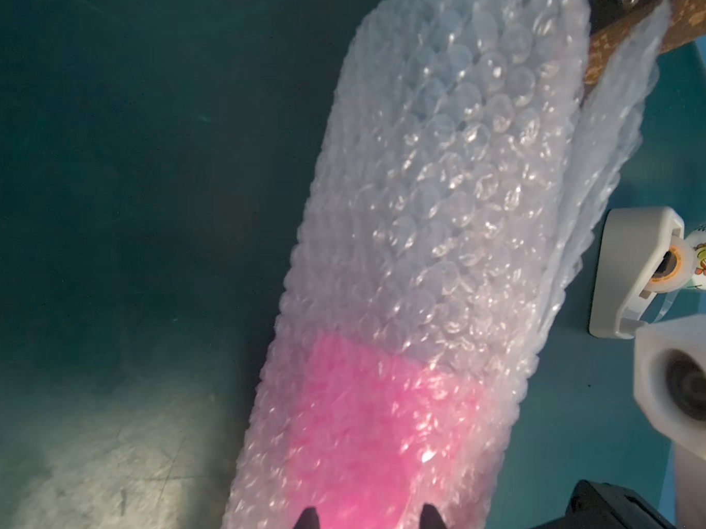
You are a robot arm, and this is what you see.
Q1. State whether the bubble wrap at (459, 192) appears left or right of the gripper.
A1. right

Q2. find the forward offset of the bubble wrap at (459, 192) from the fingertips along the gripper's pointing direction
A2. 1.4 inches

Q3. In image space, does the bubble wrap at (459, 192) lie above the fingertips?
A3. yes

